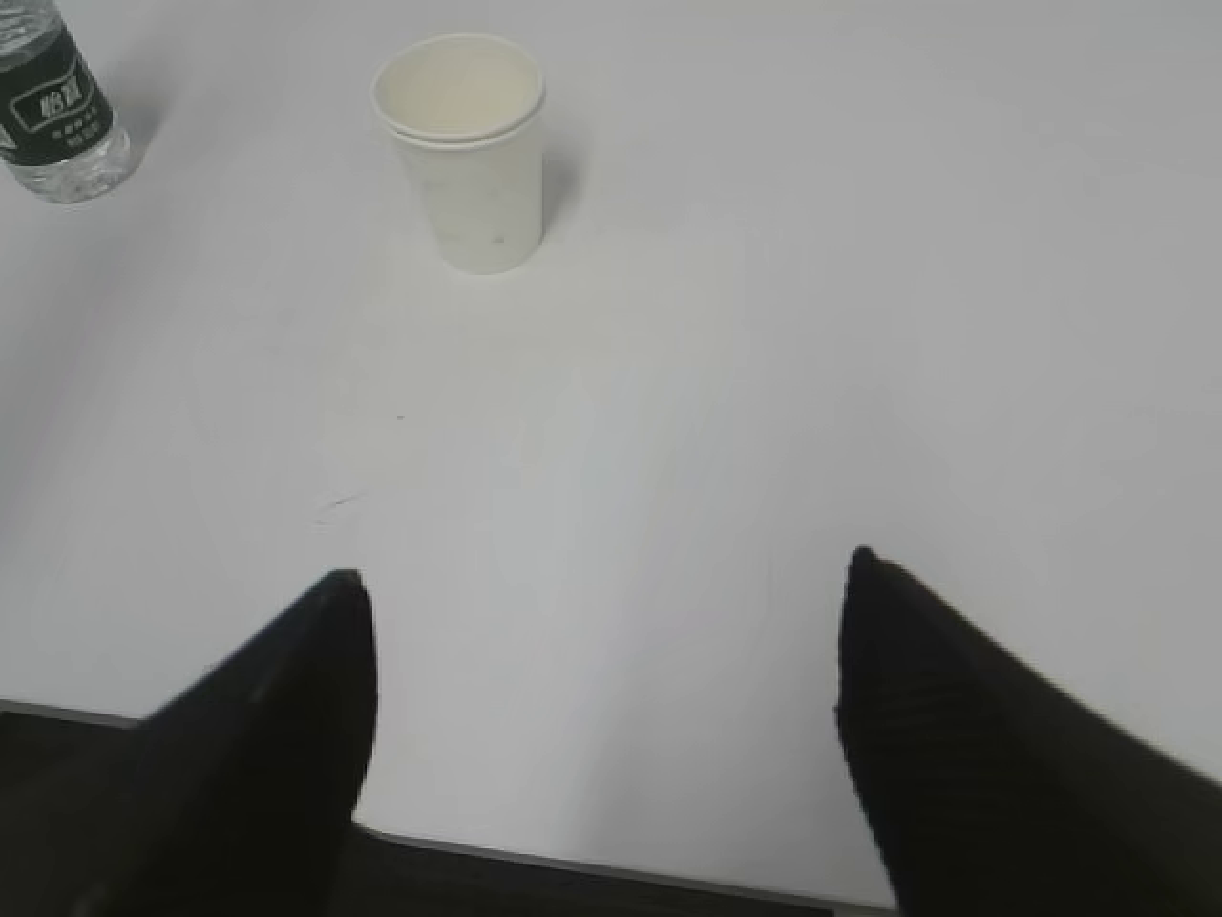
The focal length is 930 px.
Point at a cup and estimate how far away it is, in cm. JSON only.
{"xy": [464, 148], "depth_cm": 38.4}
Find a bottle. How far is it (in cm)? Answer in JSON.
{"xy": [60, 113], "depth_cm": 46.1}
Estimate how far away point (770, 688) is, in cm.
33.4
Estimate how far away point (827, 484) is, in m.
0.38
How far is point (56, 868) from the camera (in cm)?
6.4
